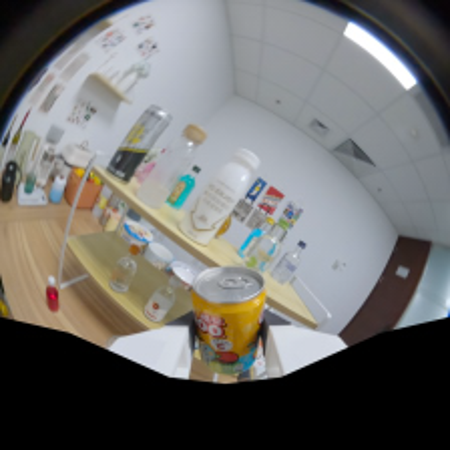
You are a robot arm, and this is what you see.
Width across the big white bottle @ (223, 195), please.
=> Around 1.7 inches, I'd say.
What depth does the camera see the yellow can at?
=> It's roughly 3.5 inches from the lens.
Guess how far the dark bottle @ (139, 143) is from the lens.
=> That's 9.4 inches.
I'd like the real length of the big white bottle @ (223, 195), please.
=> It measures roughly 5.6 inches.
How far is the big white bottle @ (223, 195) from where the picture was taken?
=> The big white bottle @ (223, 195) sits about 9.1 inches away.
